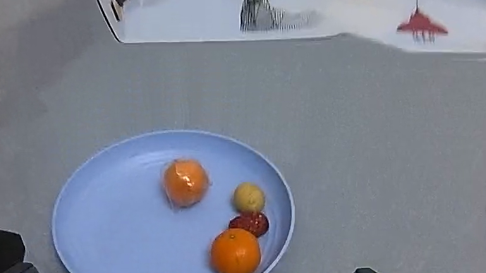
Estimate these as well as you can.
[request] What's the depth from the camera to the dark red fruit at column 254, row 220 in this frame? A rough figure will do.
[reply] It's about 37 cm away.
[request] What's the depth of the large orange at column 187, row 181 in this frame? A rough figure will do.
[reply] It's about 39 cm away.
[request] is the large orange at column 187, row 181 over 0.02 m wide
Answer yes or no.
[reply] Yes
